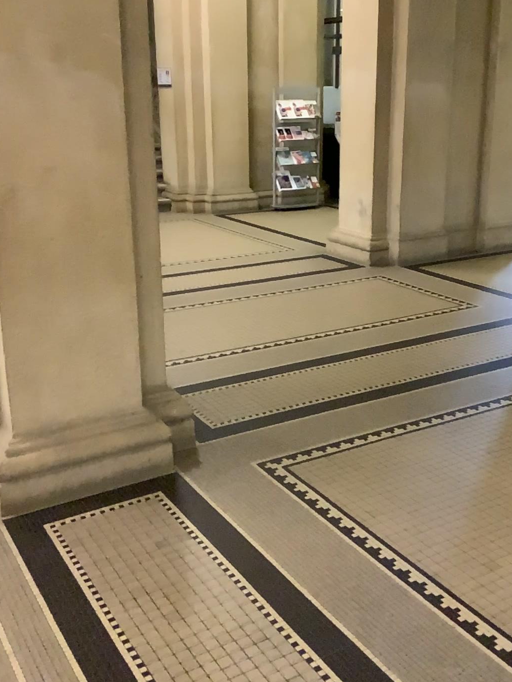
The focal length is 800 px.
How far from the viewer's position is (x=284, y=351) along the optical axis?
4.92 m

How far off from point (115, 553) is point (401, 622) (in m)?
1.02

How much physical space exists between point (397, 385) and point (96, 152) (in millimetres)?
2148

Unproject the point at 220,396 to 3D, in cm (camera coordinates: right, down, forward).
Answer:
(-19, 29, 430)

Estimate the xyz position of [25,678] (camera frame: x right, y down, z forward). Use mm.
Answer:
(-640, 937, 2302)

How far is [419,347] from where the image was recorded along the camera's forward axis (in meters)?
4.96

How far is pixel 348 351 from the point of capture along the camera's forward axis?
4.91 m

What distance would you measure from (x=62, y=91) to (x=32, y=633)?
1.86 meters

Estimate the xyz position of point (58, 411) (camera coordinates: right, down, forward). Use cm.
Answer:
(-80, 28, 329)

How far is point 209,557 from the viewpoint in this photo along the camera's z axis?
9.34 feet

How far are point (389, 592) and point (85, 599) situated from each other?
985mm

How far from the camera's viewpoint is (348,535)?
296 centimetres

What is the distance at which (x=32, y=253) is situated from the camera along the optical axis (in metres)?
3.05

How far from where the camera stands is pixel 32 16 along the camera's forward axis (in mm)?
2820

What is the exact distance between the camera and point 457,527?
2.99 m

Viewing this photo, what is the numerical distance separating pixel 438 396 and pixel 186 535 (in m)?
1.80

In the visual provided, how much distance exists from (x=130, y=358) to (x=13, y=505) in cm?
73

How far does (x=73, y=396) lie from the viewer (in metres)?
3.31
